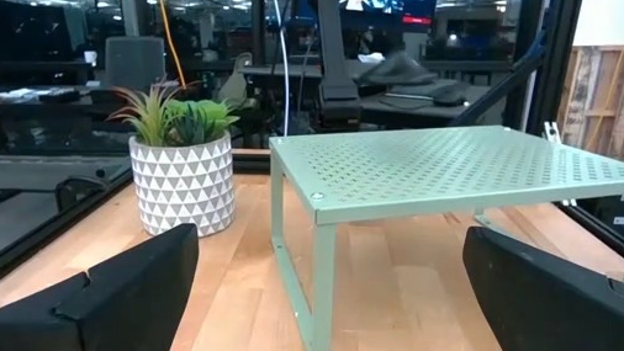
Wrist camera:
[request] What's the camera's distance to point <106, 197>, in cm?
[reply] Looks like 62.6 centimetres.
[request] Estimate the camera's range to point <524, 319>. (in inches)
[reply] I'd estimate 3.3 inches.
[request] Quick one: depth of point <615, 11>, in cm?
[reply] 300.9 centimetres from the camera.
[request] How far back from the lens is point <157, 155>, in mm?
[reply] I'd say 469 millimetres.
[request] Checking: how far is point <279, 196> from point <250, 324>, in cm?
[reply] Straight line: 16.3 centimetres.
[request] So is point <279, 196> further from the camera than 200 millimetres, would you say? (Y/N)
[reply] Y.
